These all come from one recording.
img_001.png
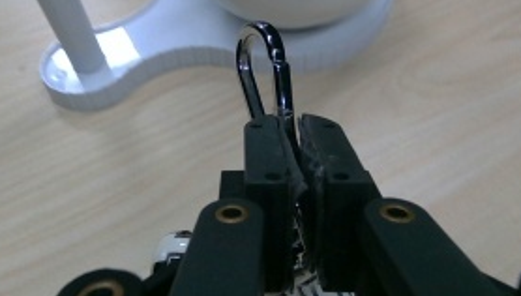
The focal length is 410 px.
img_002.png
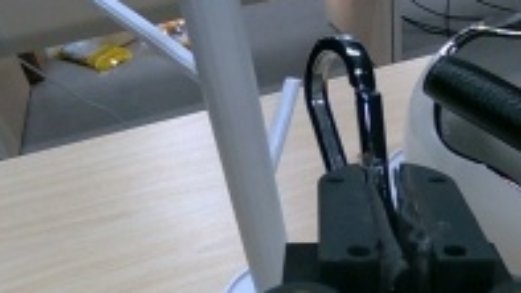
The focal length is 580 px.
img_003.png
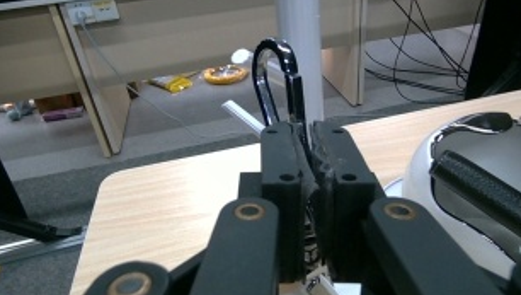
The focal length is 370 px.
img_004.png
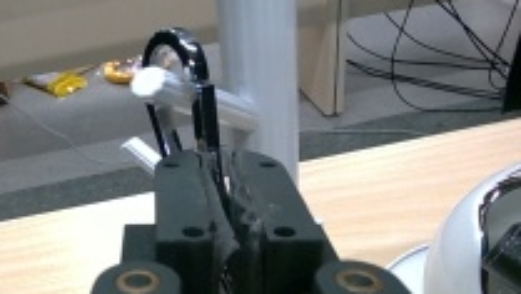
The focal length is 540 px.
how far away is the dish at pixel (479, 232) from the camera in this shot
0.235 meters

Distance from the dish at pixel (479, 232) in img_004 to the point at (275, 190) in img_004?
0.167 meters

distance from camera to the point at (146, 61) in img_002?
2.270 meters

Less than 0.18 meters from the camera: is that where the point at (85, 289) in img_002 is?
Nope

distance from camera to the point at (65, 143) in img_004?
1.815 meters

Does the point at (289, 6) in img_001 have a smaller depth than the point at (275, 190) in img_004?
Nope

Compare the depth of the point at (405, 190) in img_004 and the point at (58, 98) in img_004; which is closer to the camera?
The point at (405, 190) in img_004

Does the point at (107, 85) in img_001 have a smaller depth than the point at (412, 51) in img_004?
Yep

